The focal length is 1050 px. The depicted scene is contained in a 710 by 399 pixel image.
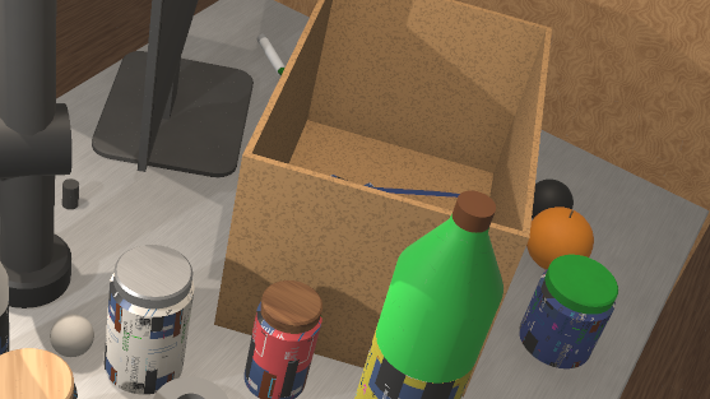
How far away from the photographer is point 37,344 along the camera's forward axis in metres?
1.000

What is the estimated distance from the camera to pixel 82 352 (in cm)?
98.3

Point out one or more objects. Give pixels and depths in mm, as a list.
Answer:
- jar (283, 340): 940 mm

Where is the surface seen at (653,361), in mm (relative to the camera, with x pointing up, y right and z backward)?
(-338, 624, -2200)

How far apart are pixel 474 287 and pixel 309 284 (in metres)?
0.240

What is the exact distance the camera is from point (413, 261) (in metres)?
0.818

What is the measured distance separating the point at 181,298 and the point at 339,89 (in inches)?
18.51

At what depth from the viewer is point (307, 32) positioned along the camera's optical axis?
1.094 m

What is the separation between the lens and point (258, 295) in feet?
3.356

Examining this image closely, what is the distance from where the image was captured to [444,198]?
128.2 cm

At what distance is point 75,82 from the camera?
8.290 feet

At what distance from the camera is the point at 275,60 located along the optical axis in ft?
4.649

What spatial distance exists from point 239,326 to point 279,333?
127 millimetres

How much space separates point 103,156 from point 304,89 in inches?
9.55

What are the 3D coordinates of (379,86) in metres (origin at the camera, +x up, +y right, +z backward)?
(0.139, 0.030, -1.294)
